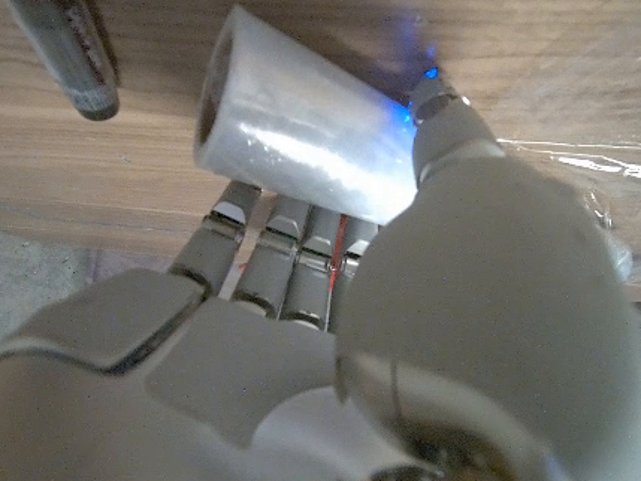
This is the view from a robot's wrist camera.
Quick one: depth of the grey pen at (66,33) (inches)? around 4.2 in
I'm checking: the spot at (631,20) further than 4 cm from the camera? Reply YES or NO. YES
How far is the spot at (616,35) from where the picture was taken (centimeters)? around 10.1 cm
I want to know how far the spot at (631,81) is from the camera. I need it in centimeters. around 11.7 cm
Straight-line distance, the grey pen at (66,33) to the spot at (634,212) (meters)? around 0.310 m
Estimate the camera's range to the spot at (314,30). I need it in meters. around 0.113 m
